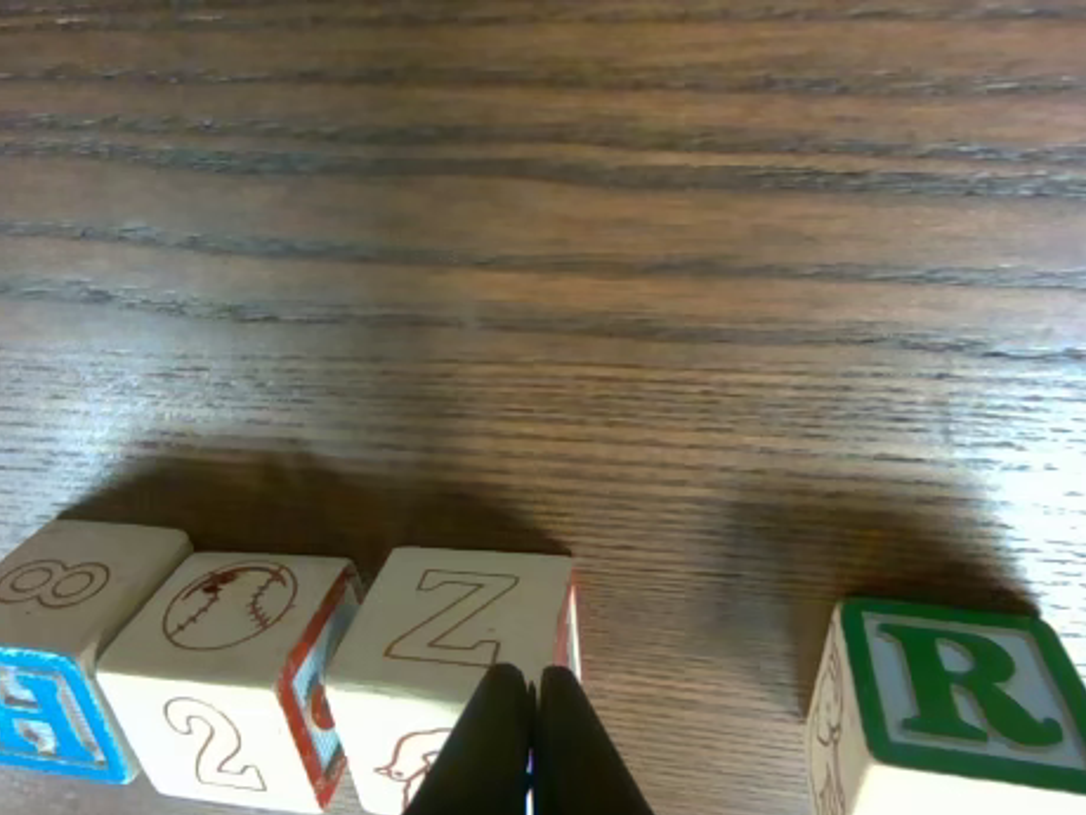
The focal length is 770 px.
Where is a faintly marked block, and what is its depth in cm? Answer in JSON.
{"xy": [211, 669], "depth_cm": 10.9}
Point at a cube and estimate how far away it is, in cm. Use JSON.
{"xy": [10, 641], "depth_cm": 11.4}
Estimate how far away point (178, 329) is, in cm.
11.6
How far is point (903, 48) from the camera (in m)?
0.080
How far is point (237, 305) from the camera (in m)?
0.112
